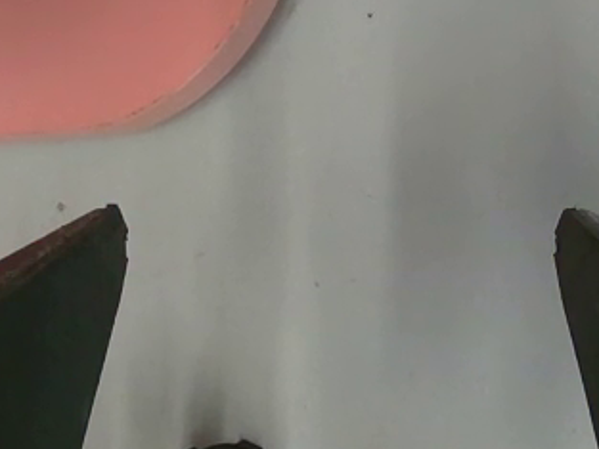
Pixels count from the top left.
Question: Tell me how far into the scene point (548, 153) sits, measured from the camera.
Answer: It's 244 millimeters away.

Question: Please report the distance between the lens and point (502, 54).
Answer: Around 251 millimeters.

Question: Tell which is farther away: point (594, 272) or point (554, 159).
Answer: point (554, 159)

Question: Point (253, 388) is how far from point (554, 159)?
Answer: Roughly 138 millimeters.

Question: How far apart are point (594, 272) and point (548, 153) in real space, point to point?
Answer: Approximately 128 millimeters.

